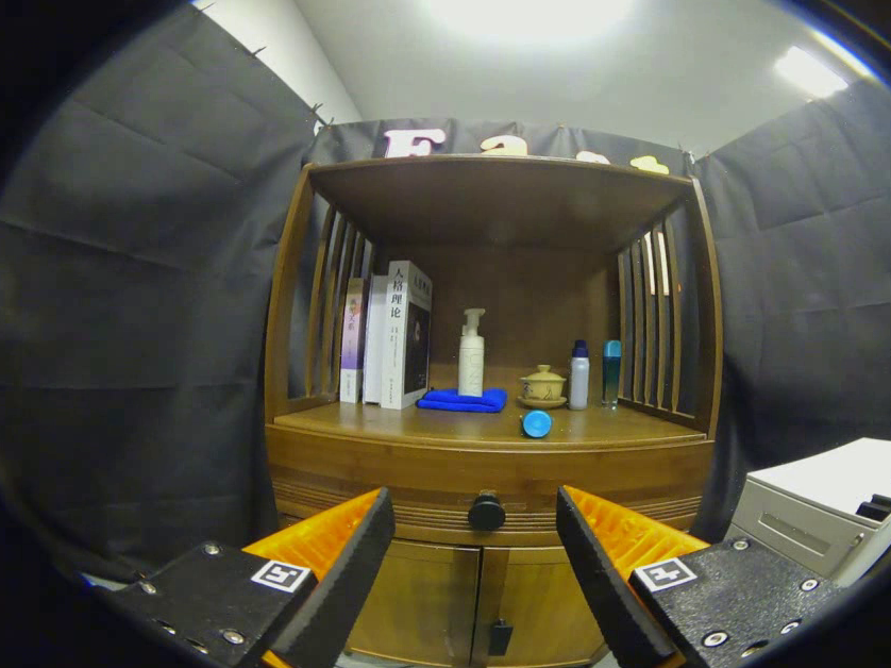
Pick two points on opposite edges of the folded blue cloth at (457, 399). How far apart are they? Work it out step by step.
True size ≈ 13.9 cm
Opposite edges: (419, 399), (506, 399)
Size in pixels = 506 - 419 = 87 px
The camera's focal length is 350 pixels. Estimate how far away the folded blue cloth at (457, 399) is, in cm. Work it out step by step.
Depth = focal length * true size / size in pixels = 350 * 13.9 / 87 = 55.9 cm
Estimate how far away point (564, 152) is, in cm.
120.1
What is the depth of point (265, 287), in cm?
94.7
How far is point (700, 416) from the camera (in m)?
0.345
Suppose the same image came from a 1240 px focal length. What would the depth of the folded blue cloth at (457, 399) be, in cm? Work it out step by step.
Depth = focal length * true size / size in pixels = 1240 * 13.9 / 87 = 198.1 cm
